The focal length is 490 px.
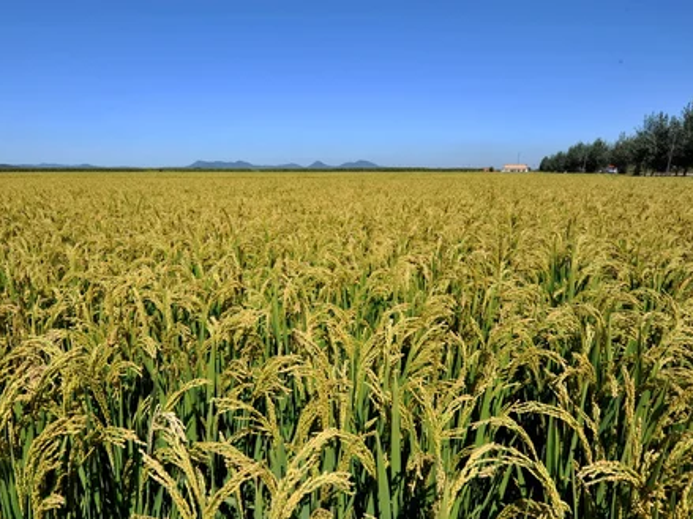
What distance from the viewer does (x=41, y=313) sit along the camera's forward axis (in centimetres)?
311

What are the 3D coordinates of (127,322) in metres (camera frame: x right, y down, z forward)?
(-1.21, 0.35, 2.65)

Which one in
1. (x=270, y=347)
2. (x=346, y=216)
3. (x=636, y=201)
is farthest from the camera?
(x=636, y=201)

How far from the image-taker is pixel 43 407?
1.87 m

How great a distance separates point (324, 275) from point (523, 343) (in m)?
1.56

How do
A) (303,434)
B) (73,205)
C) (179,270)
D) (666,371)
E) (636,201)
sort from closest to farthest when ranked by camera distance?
(303,434), (666,371), (179,270), (73,205), (636,201)

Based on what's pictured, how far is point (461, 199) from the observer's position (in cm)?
1502

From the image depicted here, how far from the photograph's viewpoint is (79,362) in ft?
6.86

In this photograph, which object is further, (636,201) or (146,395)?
(636,201)

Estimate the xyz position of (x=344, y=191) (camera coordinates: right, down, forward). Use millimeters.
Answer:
(-84, -2711, 19693)

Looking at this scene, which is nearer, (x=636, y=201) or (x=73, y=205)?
(x=73, y=205)

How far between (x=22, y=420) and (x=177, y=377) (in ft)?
3.35

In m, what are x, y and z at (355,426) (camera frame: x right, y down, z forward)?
(0.04, 0.77, 2.29)

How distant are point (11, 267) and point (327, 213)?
6422 mm

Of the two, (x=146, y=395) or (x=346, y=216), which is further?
(x=346, y=216)

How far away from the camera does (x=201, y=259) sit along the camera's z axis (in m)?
5.15

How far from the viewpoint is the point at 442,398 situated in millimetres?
2087

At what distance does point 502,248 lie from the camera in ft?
18.6

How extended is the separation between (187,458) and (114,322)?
71.3 inches

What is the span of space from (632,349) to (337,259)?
2309 millimetres

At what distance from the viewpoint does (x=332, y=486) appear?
6.62ft

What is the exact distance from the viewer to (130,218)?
10.1 metres

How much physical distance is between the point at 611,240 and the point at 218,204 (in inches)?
386
